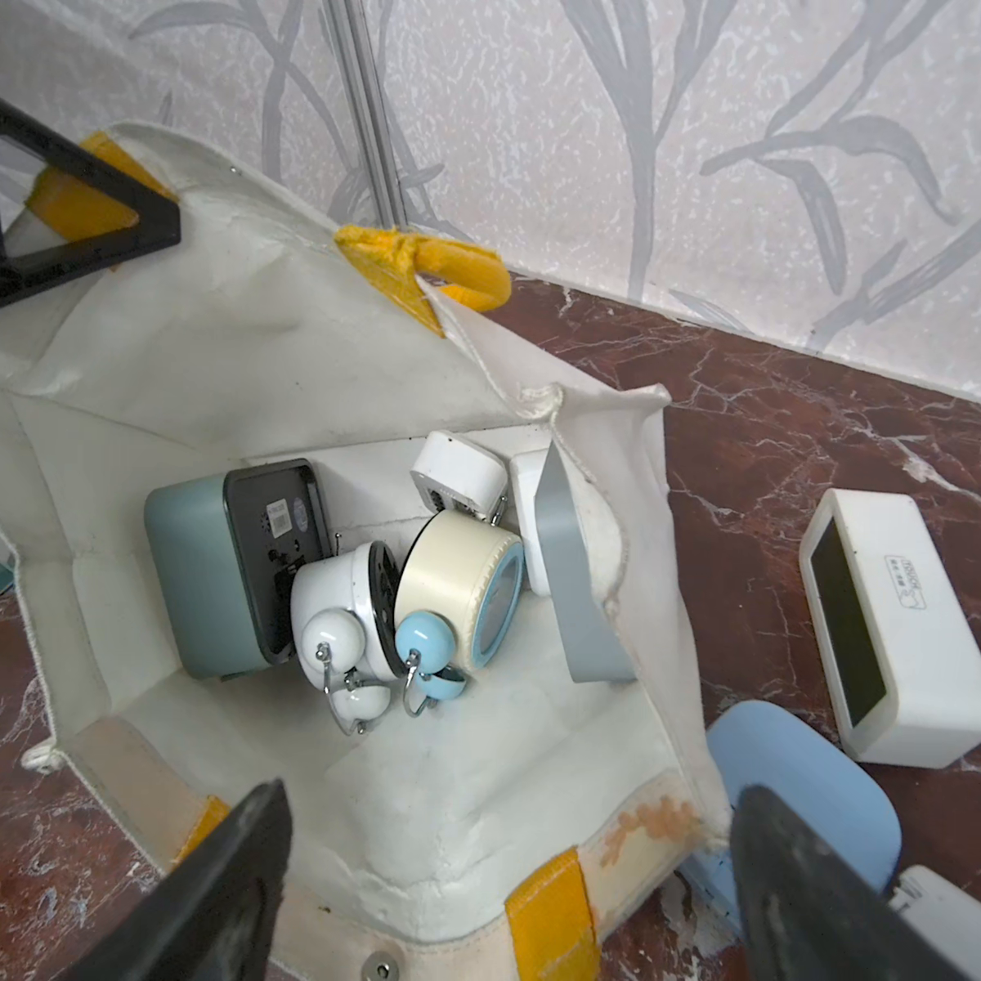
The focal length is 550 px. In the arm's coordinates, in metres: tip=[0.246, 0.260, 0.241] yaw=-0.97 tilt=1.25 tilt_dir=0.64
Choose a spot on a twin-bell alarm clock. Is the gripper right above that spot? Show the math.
Twin-bell alarm clock: at (460, 585)
Spot straight below the gripper: (553, 946)
Gap right in the image ≈ -0.045 m
Gap up in the image ≈ 0.151 m
Image right, in the arm's axes = (cos(yaw), sin(yaw)) = (cos(-0.97), sin(-0.97)) = (0.565, -0.825)
Image up, in the arm's axes = (-sin(yaw), cos(yaw)) = (0.825, 0.565)
Move = gap right × image right + gap up × image up = -0.045 × (0.565, -0.825) + 0.151 × (0.825, 0.565) = (0.099, 0.122) m
New position = tip + move = (0.246, 0.260) + (0.099, 0.122) = (0.345, 0.382) m
Length of the move = √(0.099² + 0.122²) = 0.157 m
Lined up (within 0.02 m)? 0.157 ≥ 0.02, so no
